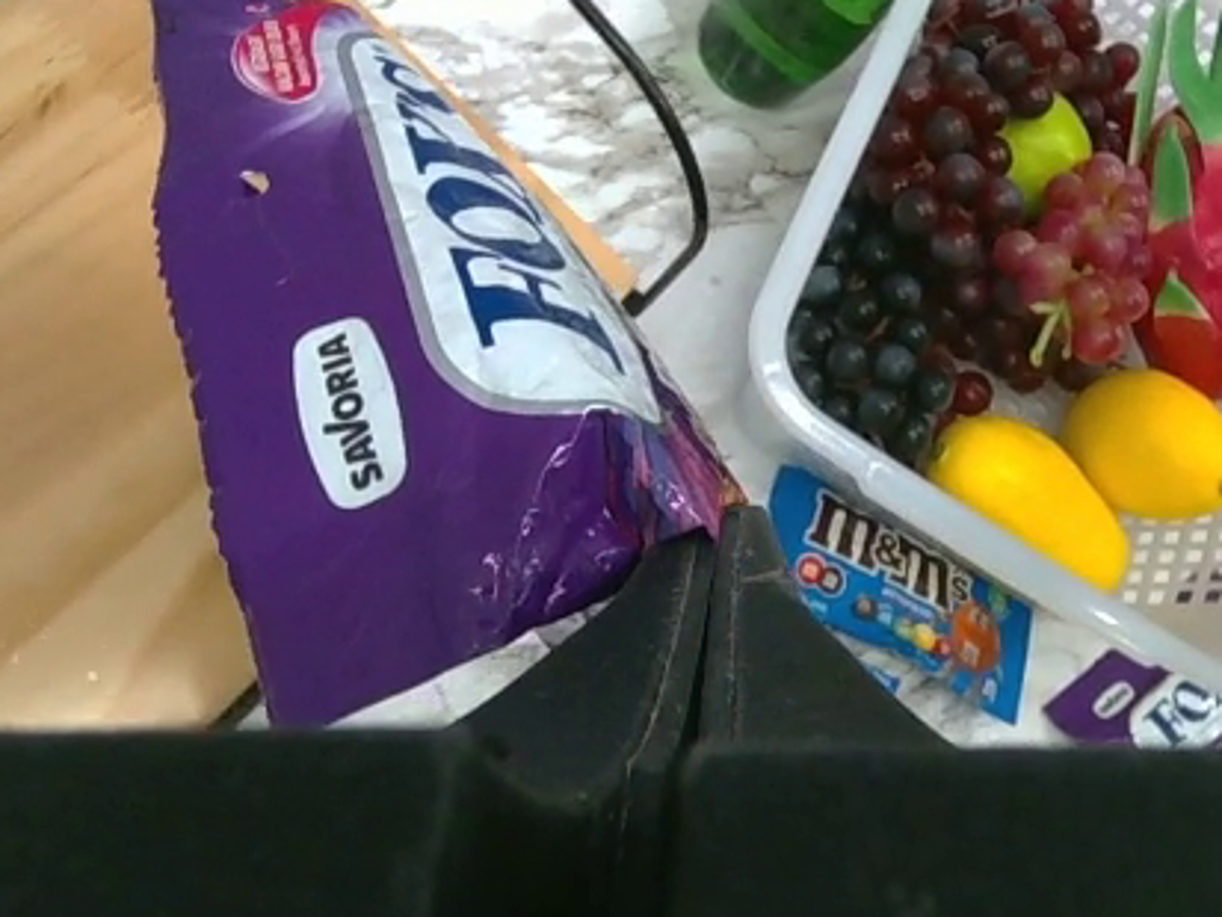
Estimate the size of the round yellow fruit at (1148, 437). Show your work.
Actual span ≈ 7.4 cm
Endpoints: (1103, 379), (1208, 514)
Span in pixels = sqrt((1208 - 1103)^2 + (514 - 379)^2) = 171 px
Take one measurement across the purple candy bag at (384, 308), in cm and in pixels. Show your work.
Actual span ≈ 5.0 cm
Endpoints: (188, 368), (576, 251)
Span in pixels = sqrt((576 - 188)^2 + (368 - 251)^2) = 405 px
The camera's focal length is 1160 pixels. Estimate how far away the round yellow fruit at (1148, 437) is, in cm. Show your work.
Distance = focal length * actual span / span in pixels = 1160 * 7.4 / 171 = 50.2 cm
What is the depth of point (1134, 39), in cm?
60.7
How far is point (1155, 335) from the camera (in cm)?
52.4
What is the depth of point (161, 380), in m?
0.254
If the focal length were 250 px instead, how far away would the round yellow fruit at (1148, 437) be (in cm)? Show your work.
Distance = focal length * actual span / span in pixels = 250 * 7.4 / 171 = 10.8 cm
